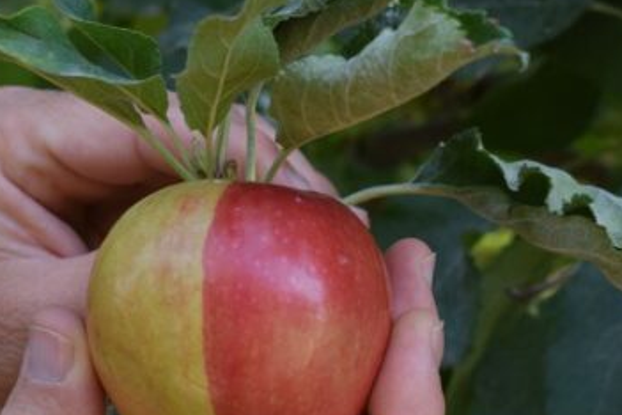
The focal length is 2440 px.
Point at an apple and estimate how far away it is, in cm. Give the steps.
Pixel: (240, 323)
Endpoints: (101, 249), (367, 394)
Span in the image = √((367 - 101)² + (394 - 249)²) = 303 px
True span ≈ 7.2 cm
Depth = focal length · true span / span in the image = 2440 · 7.2 / 303 = 58.0 cm
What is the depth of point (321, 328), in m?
0.578
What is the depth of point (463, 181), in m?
0.597
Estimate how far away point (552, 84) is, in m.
0.779
